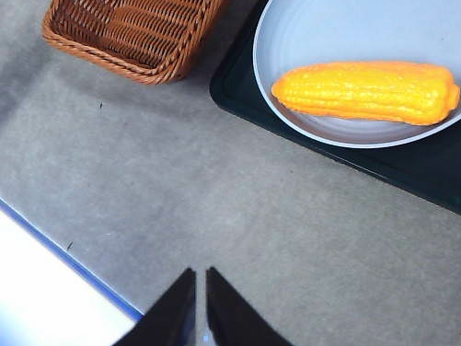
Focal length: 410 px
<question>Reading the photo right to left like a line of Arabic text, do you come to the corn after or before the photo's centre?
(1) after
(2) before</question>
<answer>(2)</answer>
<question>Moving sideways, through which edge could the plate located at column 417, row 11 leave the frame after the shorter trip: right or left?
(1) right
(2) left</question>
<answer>(1)</answer>
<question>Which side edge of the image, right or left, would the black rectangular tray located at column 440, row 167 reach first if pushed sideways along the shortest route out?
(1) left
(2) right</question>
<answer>(2)</answer>
